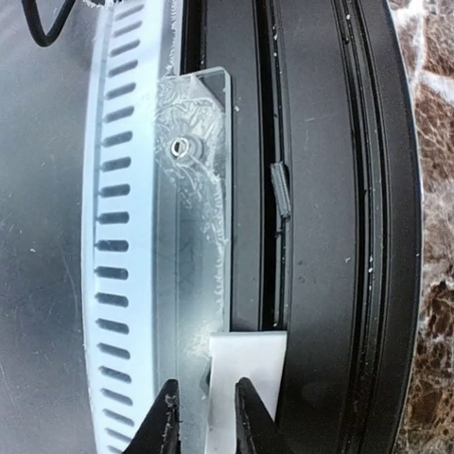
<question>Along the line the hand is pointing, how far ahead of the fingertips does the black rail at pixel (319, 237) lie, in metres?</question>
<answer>0.020 m</answer>
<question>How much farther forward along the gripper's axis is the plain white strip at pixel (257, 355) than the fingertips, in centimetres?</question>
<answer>0.8 cm</answer>
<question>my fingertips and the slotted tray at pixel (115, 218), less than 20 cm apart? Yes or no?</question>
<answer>yes</answer>
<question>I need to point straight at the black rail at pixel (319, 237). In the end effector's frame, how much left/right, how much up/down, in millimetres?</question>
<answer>right by 33 mm, then up by 45 mm</answer>
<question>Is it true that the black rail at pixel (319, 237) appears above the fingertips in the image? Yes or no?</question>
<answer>yes</answer>
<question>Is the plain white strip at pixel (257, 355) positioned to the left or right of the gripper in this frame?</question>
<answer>right</answer>
